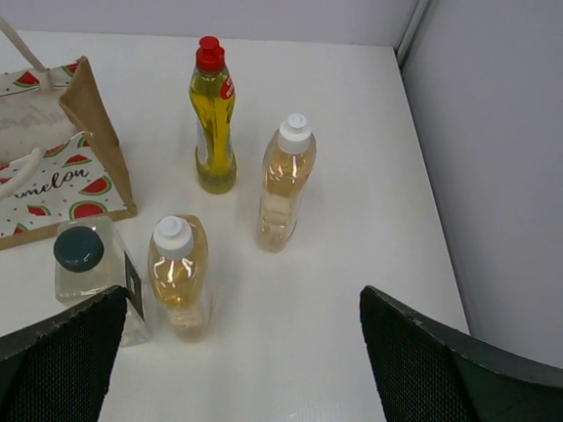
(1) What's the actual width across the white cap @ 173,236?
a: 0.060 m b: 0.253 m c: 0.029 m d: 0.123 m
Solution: c
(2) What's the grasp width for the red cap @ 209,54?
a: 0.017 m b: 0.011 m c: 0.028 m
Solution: c
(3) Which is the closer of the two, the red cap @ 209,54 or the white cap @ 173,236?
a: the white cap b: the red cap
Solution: a
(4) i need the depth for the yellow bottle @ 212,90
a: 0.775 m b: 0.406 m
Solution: b
